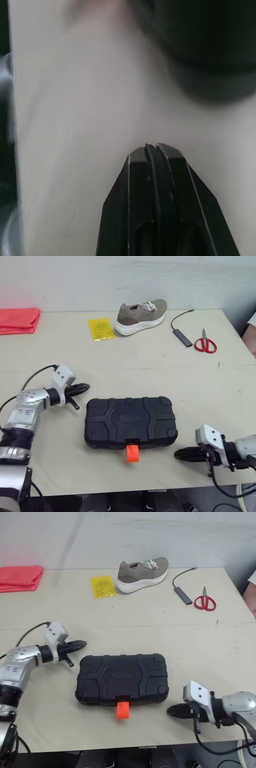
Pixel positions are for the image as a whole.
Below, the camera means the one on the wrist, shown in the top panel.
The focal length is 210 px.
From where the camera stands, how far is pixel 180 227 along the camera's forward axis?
56 mm

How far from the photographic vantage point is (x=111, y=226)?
0.06 meters

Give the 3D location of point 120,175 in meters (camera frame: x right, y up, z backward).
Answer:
(-0.003, -0.017, -0.075)

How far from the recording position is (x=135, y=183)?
0.215ft

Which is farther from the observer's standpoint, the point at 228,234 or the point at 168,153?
the point at 168,153

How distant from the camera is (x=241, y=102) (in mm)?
90

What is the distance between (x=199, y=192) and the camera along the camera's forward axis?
63 mm

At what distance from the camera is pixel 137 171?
2.74 inches

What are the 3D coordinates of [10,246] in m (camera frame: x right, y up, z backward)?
(-0.130, -0.132, -0.240)

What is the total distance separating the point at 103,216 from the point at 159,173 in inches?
0.86

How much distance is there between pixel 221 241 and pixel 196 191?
0.58 inches

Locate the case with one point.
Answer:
(226, 48)

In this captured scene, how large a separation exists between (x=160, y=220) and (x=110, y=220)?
1.5cm

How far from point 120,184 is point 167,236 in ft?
0.07

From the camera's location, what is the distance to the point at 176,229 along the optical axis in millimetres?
57

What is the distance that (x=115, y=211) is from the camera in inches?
2.47
